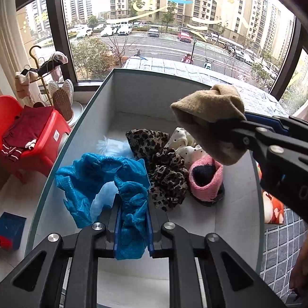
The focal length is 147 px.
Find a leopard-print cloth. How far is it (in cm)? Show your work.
Location: (163, 170)
Endpoints: (146, 129), (178, 204)
Span in the image = √((178 − 146)² + (204 − 129)²) = 82 px
True span ≈ 10.1 cm
Distance from the camera = focal length × true span / span in the image = 147 × 10.1 / 82 = 18.1 cm
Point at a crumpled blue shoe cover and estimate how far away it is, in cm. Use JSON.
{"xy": [131, 194], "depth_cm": 9.6}
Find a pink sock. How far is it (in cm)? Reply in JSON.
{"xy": [205, 181], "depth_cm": 16.1}
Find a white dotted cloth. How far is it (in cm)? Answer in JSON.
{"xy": [185, 144], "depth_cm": 21.0}
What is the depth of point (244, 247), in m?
0.100
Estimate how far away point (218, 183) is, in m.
0.152
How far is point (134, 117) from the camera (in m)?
0.269
